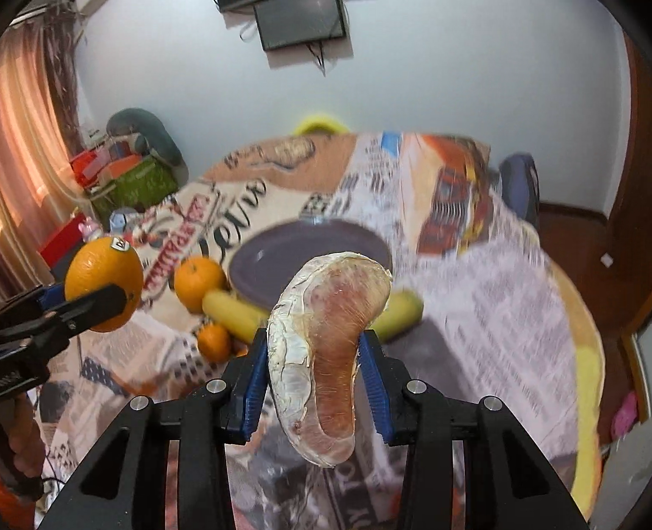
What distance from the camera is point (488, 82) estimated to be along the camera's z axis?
2.863ft

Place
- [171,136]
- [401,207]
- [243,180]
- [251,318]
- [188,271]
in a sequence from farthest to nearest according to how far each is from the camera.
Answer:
[171,136] → [243,180] → [401,207] → [188,271] → [251,318]

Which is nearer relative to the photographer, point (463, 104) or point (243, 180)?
point (243, 180)

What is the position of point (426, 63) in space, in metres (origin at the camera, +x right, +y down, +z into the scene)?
(0.487, -0.952, 0.896)

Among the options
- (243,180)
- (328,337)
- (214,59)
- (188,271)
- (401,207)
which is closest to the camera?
(328,337)

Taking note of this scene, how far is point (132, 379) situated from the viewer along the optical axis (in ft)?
0.686

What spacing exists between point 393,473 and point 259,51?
1.508m

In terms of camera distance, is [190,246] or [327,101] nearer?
[190,246]

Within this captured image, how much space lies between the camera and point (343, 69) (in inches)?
39.25

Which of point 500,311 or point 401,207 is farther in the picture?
point 401,207

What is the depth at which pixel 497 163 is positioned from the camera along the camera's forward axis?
1156 mm

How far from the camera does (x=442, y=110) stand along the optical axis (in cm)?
104.8

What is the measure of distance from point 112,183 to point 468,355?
5.385 ft

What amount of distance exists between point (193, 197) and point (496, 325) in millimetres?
556

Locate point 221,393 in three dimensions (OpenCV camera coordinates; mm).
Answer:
(-32, 40, 70)

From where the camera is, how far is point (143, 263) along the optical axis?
0.357 meters

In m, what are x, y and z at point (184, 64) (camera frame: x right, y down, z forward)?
(-0.763, -1.130, 0.980)

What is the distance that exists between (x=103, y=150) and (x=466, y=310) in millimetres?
1906

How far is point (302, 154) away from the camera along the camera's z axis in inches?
22.14

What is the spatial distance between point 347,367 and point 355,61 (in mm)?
1324

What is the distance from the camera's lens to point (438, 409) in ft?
0.211

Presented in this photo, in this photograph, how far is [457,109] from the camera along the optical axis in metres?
1.025

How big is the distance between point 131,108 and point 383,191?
64.51 inches
